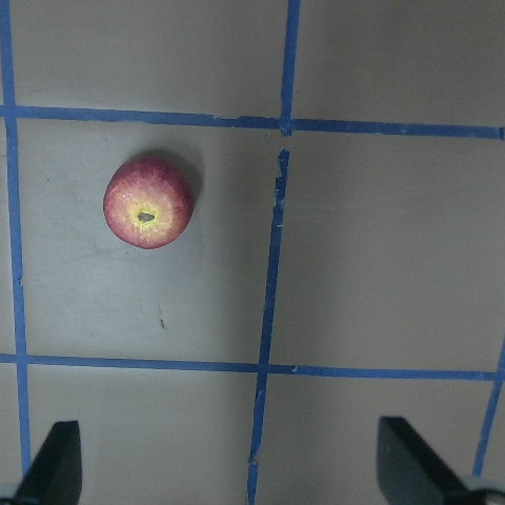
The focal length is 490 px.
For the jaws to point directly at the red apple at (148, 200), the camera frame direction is up.
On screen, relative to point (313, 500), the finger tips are higher.
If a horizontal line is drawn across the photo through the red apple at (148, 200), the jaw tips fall below it.
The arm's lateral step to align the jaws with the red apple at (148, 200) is 4.5 centimeters left.
